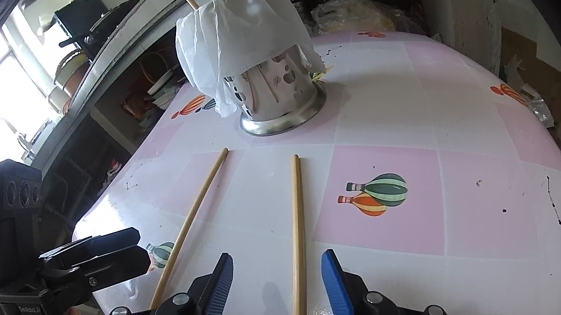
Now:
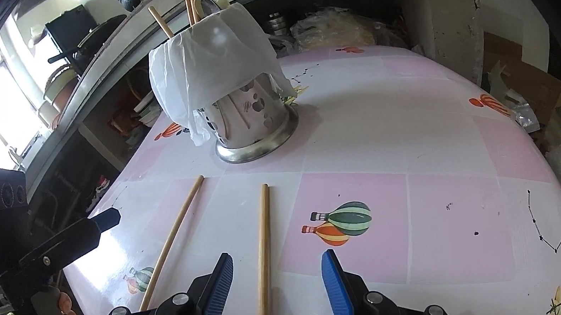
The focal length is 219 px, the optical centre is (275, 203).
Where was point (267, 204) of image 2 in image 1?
[299, 174]
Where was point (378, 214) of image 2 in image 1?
[414, 187]
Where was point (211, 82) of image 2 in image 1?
[243, 50]
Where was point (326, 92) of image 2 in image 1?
[352, 72]
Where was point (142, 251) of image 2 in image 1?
[160, 226]
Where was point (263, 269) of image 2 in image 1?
[298, 240]
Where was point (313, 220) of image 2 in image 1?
[348, 190]
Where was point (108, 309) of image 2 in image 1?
[120, 289]
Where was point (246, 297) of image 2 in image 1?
[279, 271]
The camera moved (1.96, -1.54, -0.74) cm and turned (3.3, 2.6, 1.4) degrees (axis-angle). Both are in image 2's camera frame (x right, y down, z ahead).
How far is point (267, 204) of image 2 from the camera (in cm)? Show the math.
Same point in image 1: (299, 174)
Lens distortion: small
With the camera's turn undone = (299, 174) rotated by (-3.3, -2.6, -1.4) degrees = (288, 186)
Shift in x = 288 − 267 = 21 px
Pixels from centre = 288 − 275 = 13 px
Depth = (focal length × move right − pixels from centre × move ahead) / shift = (219 × 1.96 − 13 × (-0.74)) / 21 = (429.24 − (-9.62)) / 21 = 438.86 / 21 = 20.9 cm
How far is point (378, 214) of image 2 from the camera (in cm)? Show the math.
Same point in image 1: (414, 187)
Lens distortion: too large to triangulate
Depth ≈ 15.8 cm
